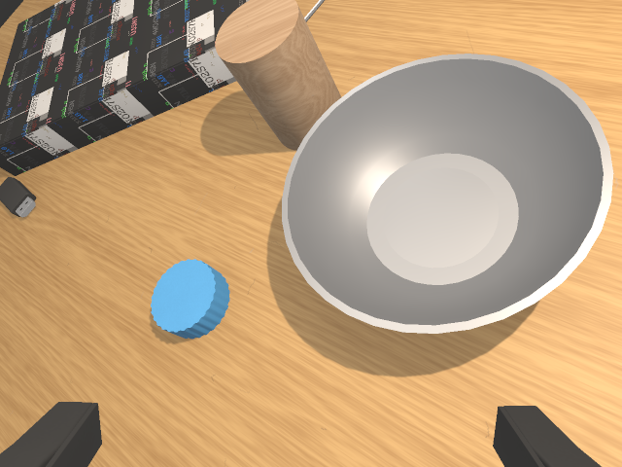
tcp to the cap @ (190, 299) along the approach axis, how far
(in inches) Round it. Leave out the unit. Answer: 5
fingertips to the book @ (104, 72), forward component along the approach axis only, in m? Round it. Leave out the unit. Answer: 0.25
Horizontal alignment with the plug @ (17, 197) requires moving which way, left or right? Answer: left
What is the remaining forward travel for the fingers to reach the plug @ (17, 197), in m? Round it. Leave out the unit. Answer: 0.24
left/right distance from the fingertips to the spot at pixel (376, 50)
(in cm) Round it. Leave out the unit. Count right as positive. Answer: 5
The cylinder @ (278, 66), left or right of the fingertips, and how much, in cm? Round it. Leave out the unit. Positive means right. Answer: -1
